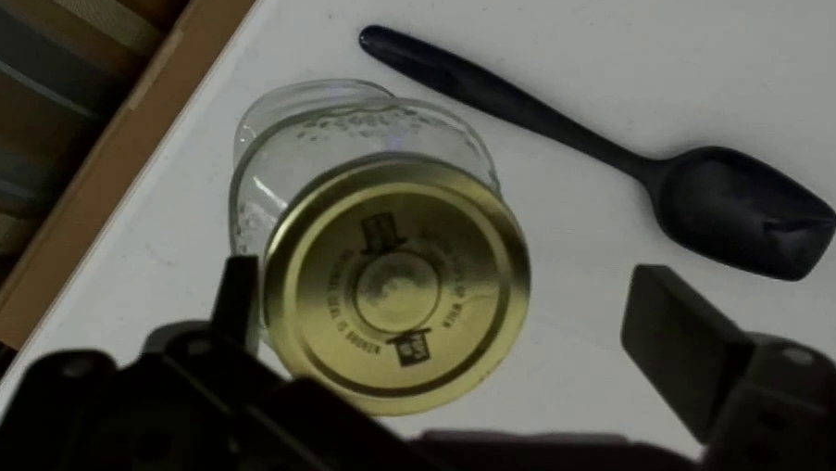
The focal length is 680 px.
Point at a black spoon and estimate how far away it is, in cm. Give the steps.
Position in the image: (684, 189)
Opposite edges: (364, 50), (826, 249)
Span in pixels = √((826 - 364)² + (249 - 50)²) = 503 px
Actual span ≈ 24.3 cm
Distance from the camera = focal length × actual span / span in pixels = 680 × 24.3 / 503 = 32.9 cm
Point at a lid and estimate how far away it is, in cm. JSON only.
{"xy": [397, 291], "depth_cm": 15.9}
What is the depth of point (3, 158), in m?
0.367
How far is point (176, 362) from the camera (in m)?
0.111
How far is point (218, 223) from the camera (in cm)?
33.7
